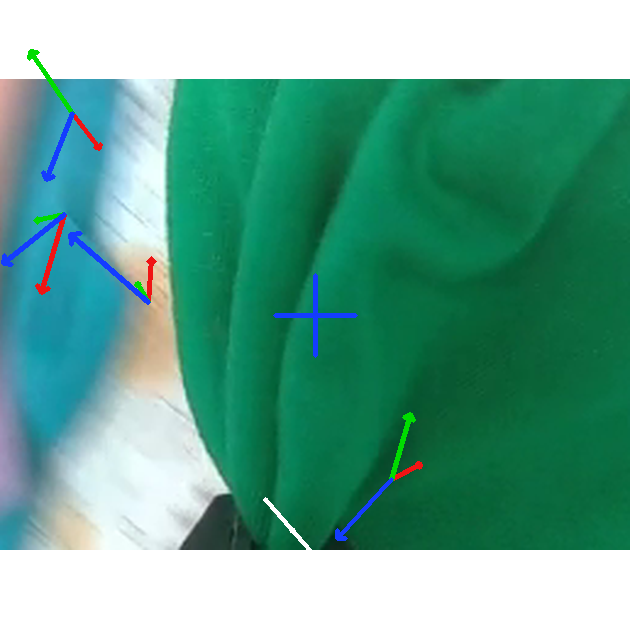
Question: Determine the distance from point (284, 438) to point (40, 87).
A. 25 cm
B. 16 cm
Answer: B.

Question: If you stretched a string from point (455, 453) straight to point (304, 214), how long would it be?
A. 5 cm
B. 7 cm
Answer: A.

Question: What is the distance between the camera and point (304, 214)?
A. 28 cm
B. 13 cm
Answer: B.

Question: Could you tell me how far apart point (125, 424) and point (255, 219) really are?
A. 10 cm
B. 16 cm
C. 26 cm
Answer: B.

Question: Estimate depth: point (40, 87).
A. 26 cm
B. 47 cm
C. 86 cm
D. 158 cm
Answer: A.

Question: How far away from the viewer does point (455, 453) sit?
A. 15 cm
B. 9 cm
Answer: A.

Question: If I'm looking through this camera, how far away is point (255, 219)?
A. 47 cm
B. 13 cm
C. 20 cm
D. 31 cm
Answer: B.

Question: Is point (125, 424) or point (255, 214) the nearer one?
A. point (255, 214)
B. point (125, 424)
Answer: A.

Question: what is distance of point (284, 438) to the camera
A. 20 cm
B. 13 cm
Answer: B.

